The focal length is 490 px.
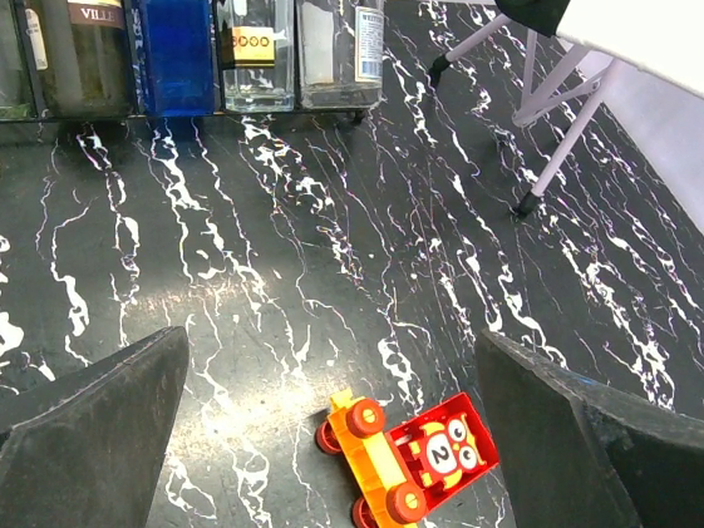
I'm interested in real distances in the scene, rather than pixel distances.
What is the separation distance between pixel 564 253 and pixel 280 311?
1.204 ft

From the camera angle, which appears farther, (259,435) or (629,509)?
(259,435)

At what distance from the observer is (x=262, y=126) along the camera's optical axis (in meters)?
0.54

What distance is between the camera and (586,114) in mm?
541

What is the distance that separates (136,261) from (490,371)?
356 millimetres

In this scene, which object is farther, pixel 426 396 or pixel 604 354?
pixel 604 354

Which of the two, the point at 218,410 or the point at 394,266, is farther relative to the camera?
the point at 394,266

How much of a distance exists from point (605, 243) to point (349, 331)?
391 millimetres

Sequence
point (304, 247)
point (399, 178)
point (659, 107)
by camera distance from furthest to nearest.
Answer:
1. point (659, 107)
2. point (399, 178)
3. point (304, 247)

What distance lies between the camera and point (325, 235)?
1.620 feet

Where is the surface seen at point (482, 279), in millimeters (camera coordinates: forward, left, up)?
(537, -141, -17)

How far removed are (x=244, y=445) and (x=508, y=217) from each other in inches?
16.06

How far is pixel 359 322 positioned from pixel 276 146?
21.4 cm

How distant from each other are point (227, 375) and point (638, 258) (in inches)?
21.62

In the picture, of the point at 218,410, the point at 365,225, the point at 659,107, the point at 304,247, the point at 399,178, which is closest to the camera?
the point at 218,410

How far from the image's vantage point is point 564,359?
1.714ft

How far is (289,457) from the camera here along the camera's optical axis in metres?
0.38

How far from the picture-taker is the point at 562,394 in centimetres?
9.3

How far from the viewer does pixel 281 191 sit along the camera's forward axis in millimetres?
502

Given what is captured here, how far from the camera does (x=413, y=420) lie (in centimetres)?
38.9

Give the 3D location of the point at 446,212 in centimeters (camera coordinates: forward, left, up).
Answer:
(56.9, -10.7, 5.9)

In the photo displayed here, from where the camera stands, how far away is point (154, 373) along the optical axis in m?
0.12

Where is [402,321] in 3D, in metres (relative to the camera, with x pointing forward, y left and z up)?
(0.474, -0.048, -0.056)
